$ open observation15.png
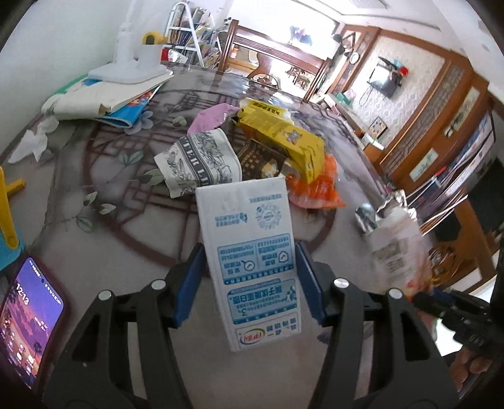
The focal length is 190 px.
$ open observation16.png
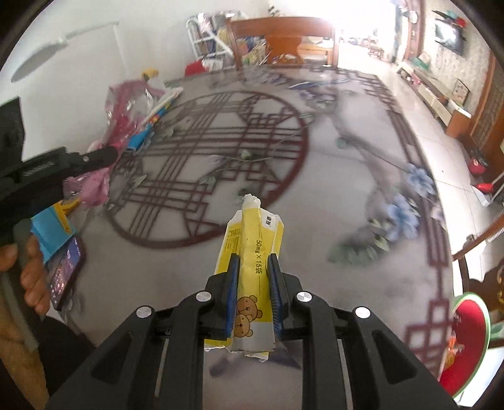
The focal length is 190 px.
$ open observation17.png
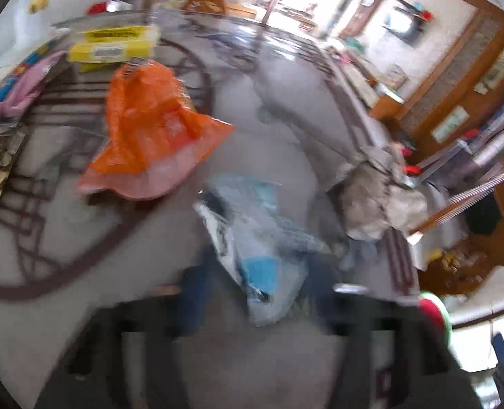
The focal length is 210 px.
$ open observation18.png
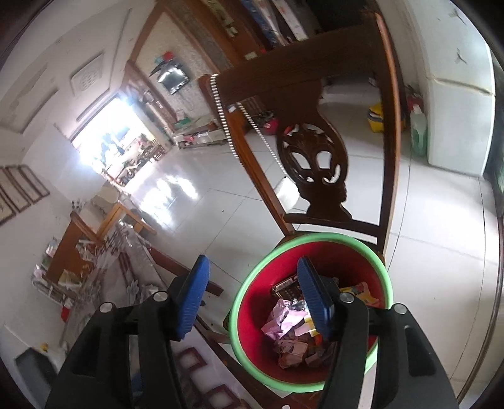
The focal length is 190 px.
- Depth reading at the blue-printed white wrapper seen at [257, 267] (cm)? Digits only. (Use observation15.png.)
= 11
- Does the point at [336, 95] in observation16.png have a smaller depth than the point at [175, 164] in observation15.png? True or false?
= False.
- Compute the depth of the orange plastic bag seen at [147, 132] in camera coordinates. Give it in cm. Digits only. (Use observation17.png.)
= 12
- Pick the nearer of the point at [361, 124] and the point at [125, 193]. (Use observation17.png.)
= point at [125, 193]
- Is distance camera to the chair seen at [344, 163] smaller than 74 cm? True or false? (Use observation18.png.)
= True.
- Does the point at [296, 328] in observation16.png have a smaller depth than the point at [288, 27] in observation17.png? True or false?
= True.
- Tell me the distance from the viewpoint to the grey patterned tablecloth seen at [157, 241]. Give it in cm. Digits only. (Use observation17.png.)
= 13
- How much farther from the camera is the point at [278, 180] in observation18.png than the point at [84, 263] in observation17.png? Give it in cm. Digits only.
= 146
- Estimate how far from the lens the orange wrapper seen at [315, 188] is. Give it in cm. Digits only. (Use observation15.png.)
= 25
